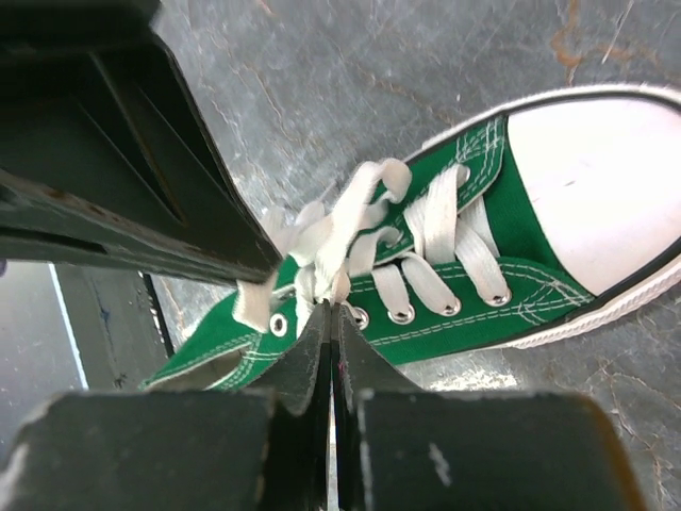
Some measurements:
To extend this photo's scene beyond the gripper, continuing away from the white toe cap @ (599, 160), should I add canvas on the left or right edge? left
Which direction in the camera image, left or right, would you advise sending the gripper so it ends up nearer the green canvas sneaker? right
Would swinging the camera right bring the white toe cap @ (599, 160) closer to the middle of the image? yes
